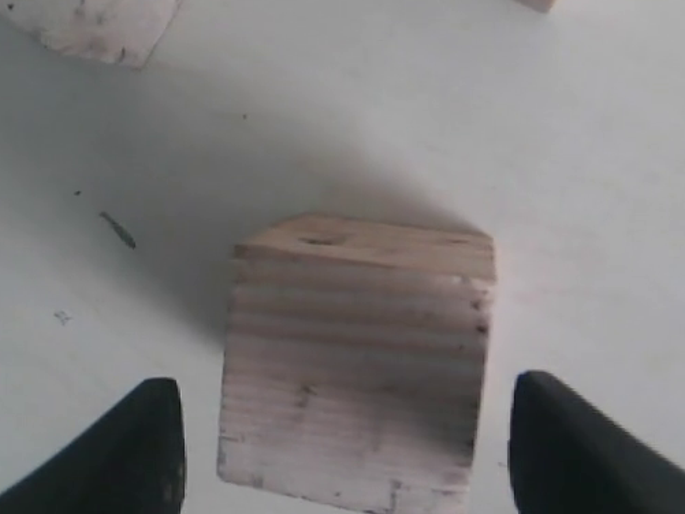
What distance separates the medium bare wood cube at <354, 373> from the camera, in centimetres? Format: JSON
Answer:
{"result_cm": 12.8}
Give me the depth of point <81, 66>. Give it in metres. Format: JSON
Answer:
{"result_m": 0.182}
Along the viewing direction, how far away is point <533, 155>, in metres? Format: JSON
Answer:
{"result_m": 0.163}
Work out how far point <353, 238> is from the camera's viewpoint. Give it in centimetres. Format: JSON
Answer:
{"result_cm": 14.8}
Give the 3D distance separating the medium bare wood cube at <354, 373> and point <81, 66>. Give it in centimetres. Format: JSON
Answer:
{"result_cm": 11.7}
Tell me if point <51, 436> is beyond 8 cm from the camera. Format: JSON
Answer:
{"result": true}
